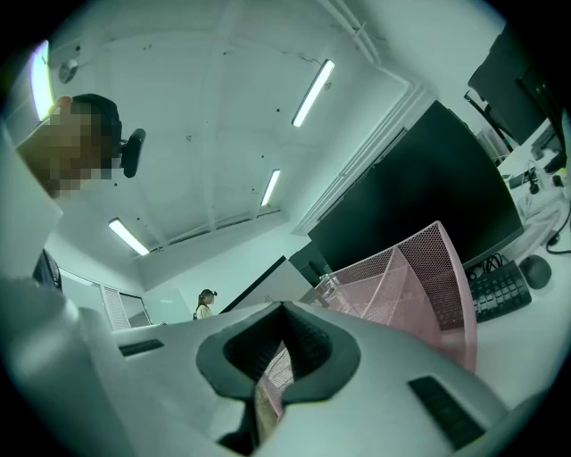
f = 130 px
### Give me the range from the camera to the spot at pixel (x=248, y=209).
413.8 centimeters

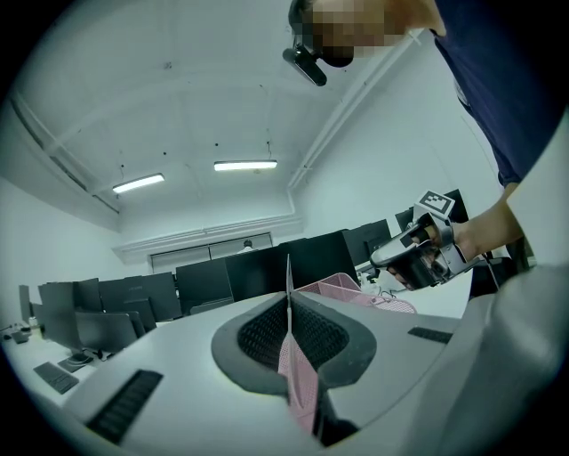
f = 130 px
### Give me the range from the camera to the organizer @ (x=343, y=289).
27.1 centimeters

